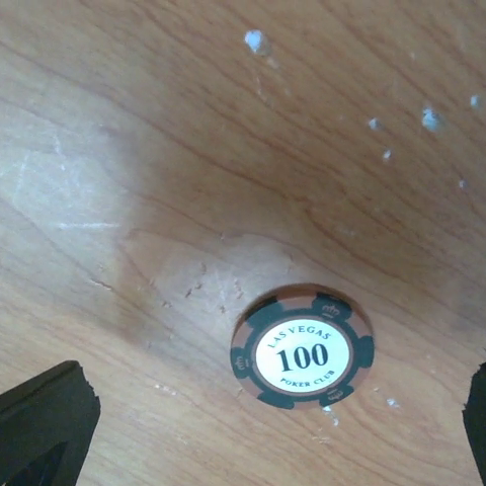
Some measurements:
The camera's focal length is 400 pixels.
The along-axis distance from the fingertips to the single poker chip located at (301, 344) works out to 1.4cm.
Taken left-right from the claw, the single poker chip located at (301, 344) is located 0.6cm to the right.
